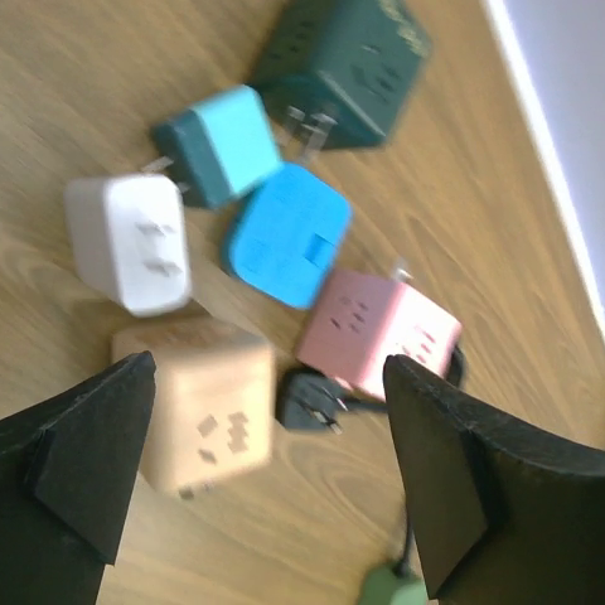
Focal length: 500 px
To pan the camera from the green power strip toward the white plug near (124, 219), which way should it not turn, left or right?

Right

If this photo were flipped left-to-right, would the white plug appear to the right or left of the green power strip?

Right

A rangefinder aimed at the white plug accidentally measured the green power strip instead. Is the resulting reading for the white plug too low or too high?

Too high

